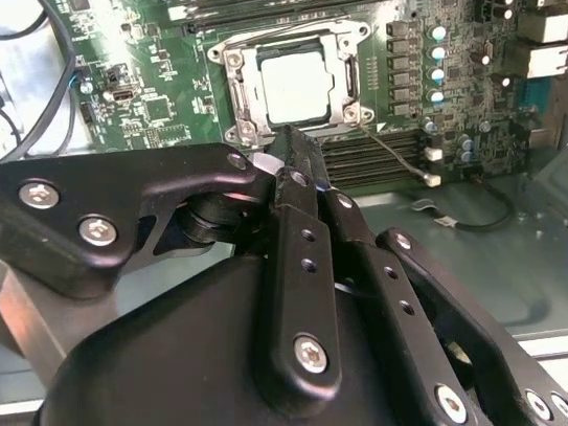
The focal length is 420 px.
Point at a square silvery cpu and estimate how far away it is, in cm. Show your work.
Location: (296, 89)
Edges: (293, 53), (303, 120)
Size in the image = √((303 - 293)² + (120 - 53)²) = 68 px
Real size ≈ 4.5 cm
Depth = focal length × real size / size in the image = 420 × 4.5 / 68 = 27.8 cm
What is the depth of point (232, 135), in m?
0.293
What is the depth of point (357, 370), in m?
0.073
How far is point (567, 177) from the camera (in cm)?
23.4
